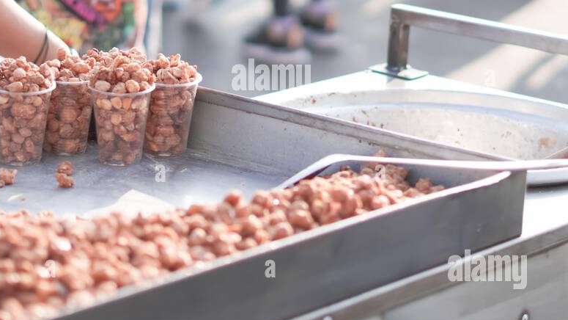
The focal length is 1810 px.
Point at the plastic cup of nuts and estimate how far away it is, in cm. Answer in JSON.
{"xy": [20, 108], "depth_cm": 227.5}
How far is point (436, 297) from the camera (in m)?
2.002
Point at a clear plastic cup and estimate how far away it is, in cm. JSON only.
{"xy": [170, 117], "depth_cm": 233.8}
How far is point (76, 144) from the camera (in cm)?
235.1
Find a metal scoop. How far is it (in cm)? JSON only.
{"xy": [412, 162], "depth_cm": 211.3}
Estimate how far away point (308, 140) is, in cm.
224.8
